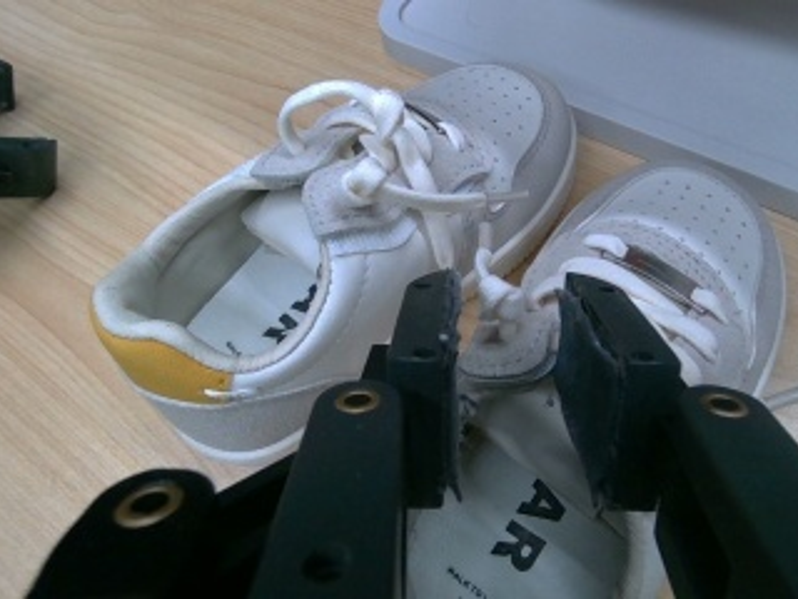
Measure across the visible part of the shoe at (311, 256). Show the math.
Physical size ≈ 14.6 cm
Endpoints: (142, 396), (531, 75)
Apparent size = √((531 - 142)² + (396 - 75)²) = 504 px
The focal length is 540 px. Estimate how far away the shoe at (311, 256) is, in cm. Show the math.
Depth = focal length × physical size / apparent size = 540 × 14.6 / 504 = 15.6 cm
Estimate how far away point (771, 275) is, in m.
0.149
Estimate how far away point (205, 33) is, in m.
0.266
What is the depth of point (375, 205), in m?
0.128
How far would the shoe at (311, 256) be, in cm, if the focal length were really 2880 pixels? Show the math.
Depth = focal length × physical size / apparent size = 2880 × 14.6 / 504 = 83.4 cm
